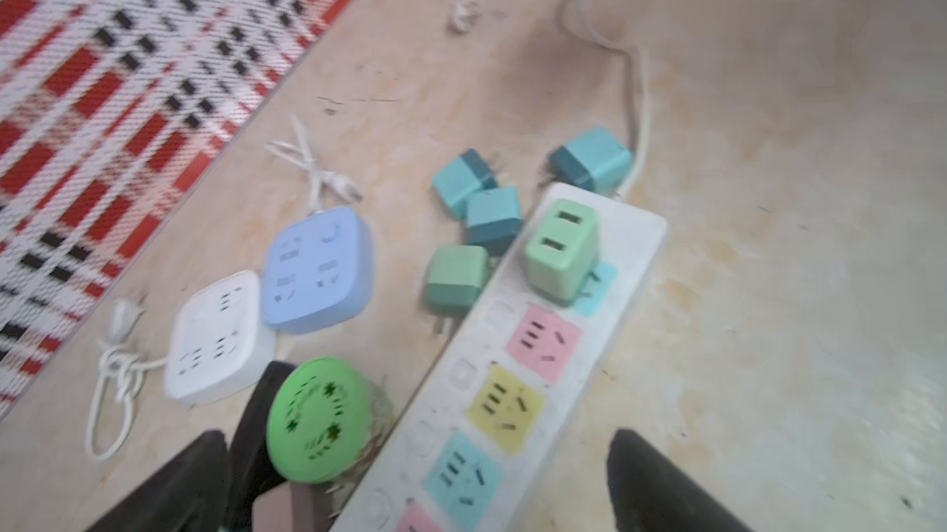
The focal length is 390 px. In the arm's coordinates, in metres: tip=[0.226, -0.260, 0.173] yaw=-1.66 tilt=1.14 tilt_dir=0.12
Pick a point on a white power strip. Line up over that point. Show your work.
White power strip: at (628, 244)
Where the gripper would land: (526, 495)
Offset right in the image ≈ 0.083 m
Offset up in the image ≈ 0.118 m
Image right, in the arm's axes = (cos(yaw), sin(yaw)) = (cos(-1.66), sin(-1.66)) = (-0.089, -0.996)
Image up, in the arm's axes = (-sin(yaw), cos(yaw)) = (0.996, -0.089)
Move = offset right * image right + offset up * image up = 0.083 * (-0.089, -0.996) + 0.118 * (0.996, -0.089) = (0.110, -0.093) m
Goal = tip + move = (0.226, -0.260) + (0.110, -0.093) = (0.336, -0.353) m
Length of the move = sqrt(0.110^2 + (-0.093)^2) = 0.144 m
Already lined up (within 0.02 m)? 0.144 >= 0.02, so no
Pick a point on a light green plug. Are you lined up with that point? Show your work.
Light green plug: at (559, 249)
Where the gripper would land: (526, 495)
Offset right in the image ≈ 0.044 m
Offset up in the image ≈ 0.097 m
Image right, in the arm's axes = (cos(yaw), sin(yaw)) = (cos(-1.66), sin(-1.66)) = (-0.089, -0.996)
Image up, in the arm's axes = (-sin(yaw), cos(yaw)) = (0.996, -0.089)
Move = offset right * image right + offset up * image up = 0.044 * (-0.089, -0.996) + 0.097 * (0.996, -0.089) = (0.093, -0.052) m
Goal = tip + move = (0.226, -0.260) + (0.093, -0.052) = (0.319, -0.312) m
Length of the move = sqrt(0.093^2 + (-0.052)^2) = 0.107 m
Lined up (within 0.02 m)? 0.107 >= 0.02, so no
